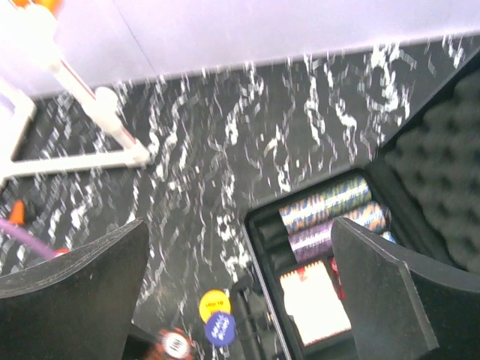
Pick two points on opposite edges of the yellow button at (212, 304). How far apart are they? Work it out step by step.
Actual size ~ 4.9 cm
Endpoints: (198, 310), (228, 298)
Apparent size = sqrt((228 - 198)**2 + (310 - 298)**2) = 32 px
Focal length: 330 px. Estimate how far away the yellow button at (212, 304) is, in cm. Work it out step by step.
Depth = focal length * actual size / apparent size = 330 * 4.9 / 32 = 50.5 cm
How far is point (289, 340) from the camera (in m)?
0.410
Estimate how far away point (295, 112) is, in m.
0.622
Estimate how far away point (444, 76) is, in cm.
57.7
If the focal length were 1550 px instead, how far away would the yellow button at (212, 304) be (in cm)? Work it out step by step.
Depth = focal length * actual size / apparent size = 1550 * 4.9 / 32 = 237.3 cm
